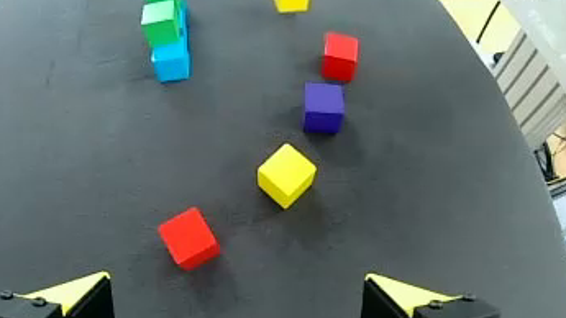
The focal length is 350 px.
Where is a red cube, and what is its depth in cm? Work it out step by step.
Pixel: (192, 245)
Edge pixels: (170, 250), (209, 229)
Size in the image = sqrt((209 - 170)**2 + (250 - 229)**2) = 44 px
Physical size ~ 3.0 cm
Depth = focal length * physical size / size in the image = 350 * 3.0 / 44 = 23.9 cm
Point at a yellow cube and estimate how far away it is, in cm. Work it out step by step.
Pixel: (283, 177)
Edge pixels: (269, 157), (302, 190)
Size in the image = sqrt((302 - 269)**2 + (190 - 157)**2) = 47 px
Physical size ~ 3.4 cm
Depth = focal length * physical size / size in the image = 350 * 3.4 / 47 = 25.3 cm
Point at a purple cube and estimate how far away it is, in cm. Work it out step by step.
Pixel: (324, 97)
Edge pixels: (324, 84), (324, 131)
Size in the image = 131 - 84 = 47 px
Physical size ~ 3.9 cm
Depth = focal length * physical size / size in the image = 350 * 3.9 / 47 = 29.0 cm
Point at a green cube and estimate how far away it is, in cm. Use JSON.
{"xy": [159, 22], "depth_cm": 28.5}
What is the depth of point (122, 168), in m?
0.284
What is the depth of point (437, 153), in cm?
27.0
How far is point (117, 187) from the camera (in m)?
0.276
